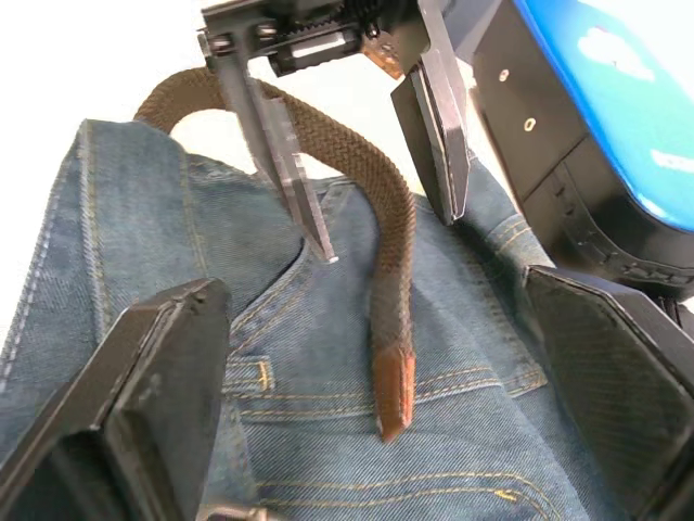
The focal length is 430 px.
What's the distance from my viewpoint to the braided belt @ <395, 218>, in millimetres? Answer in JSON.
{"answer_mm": 240}

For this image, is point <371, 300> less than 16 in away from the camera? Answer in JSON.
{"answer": true}

